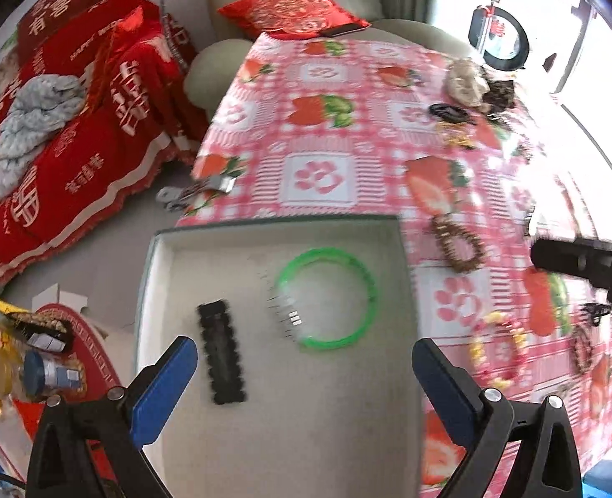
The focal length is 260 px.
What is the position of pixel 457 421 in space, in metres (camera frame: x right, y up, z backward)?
(0.050, -0.055, -0.060)

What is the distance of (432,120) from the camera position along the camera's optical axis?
286 millimetres

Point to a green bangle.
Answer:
(328, 299)

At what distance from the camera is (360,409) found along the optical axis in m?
0.157

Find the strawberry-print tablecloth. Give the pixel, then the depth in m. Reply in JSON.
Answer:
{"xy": [321, 146], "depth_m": 0.271}

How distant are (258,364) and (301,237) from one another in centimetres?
10.6

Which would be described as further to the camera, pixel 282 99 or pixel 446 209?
pixel 282 99

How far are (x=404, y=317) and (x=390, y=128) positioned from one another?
22.5 cm

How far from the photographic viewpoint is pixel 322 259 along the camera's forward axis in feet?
0.678

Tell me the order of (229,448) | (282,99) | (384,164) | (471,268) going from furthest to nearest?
1. (282,99)
2. (384,164)
3. (471,268)
4. (229,448)

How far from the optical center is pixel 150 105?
0.627m

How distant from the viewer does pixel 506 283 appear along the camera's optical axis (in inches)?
7.46

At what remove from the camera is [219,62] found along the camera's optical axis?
21.33 inches

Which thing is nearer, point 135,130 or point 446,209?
point 446,209

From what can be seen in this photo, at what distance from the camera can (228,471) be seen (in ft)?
0.450

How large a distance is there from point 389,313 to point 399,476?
135mm

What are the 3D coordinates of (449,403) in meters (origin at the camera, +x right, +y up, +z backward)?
(0.050, -0.053, -0.067)

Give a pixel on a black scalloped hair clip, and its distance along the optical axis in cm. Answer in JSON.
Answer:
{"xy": [222, 351], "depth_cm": 17.7}

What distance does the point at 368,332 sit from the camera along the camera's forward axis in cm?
18.1

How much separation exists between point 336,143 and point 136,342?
0.278m

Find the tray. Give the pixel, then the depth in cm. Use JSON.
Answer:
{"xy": [405, 272], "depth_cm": 17.6}
